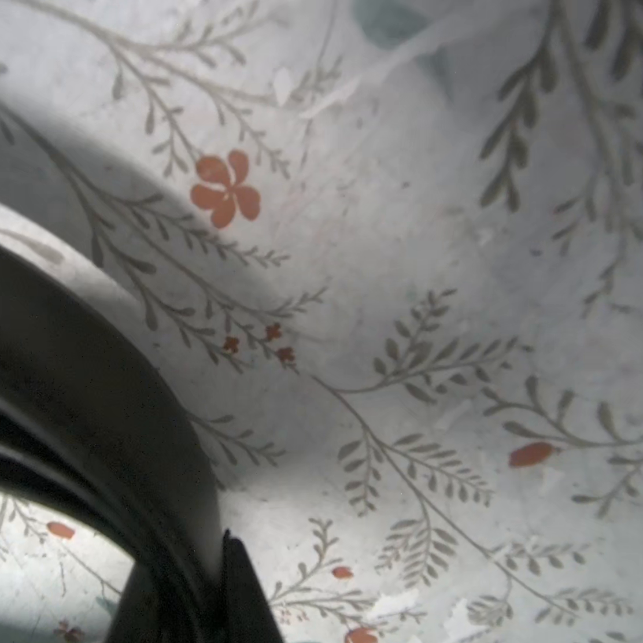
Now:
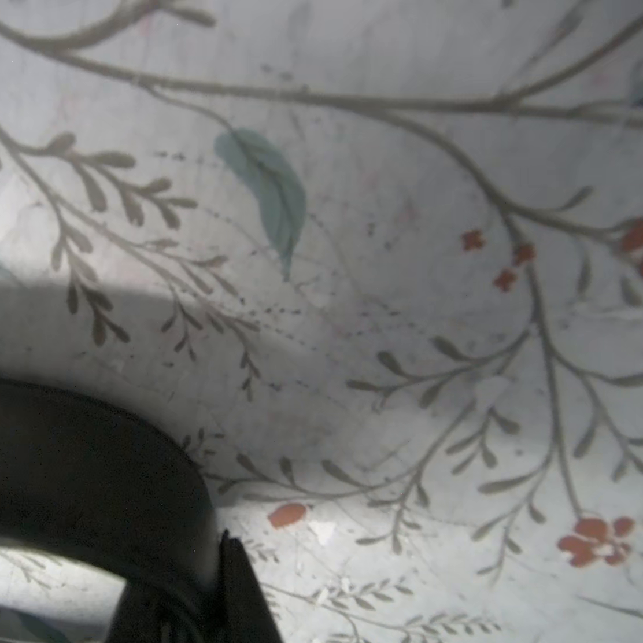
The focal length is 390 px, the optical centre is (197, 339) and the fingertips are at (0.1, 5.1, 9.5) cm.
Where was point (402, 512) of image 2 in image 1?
[632, 474]
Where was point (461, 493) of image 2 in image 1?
out of view
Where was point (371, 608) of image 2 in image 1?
[537, 572]
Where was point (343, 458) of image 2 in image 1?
[619, 404]
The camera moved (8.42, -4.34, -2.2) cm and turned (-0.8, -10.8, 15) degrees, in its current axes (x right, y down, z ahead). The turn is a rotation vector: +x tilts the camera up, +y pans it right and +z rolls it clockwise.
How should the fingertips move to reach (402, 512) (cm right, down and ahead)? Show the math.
Match in image 1: (632, 474)
Lens distortion: small
Without the rotation = (632, 474) rotated by (0.8, 10.8, -15) degrees = (871, 344)
Parallax in x = 871 - 402 = 469 px
Pixels from centre = 871 - 197 = 674 px
Depth = (focal length * move right - pixels from centre * move ahead) / parallax = (390 * 8.42 - 674 * (-2.2)) / 469 = (3283.8 - (-1482.8)) / 469 = 4766.6 / 469 = 10.2 cm
Right of the camera ~ 5.4 cm
Down from the camera ~ 4.2 cm
From the fingertips = (right, down, depth) - fingertips = (5.4, 4.2, 10.2) - (0.1, 5.1, 9.5) = (5.3, -0.9, 0.7) cm
Between the fingers? no
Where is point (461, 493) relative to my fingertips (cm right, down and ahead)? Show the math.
Match in image 1: out of view, so can't triangulate
Estimated depth ~ 9.8 cm
Right of the camera ~ 6.7 cm
Down from the camera ~ 3.6 cm
From the fingertips = (right, down, depth) - fingertips = (6.7, 3.6, 9.8) - (0.1, 5.1, 9.5) = (6.6, -1.5, 0.3) cm
Between the fingers? no
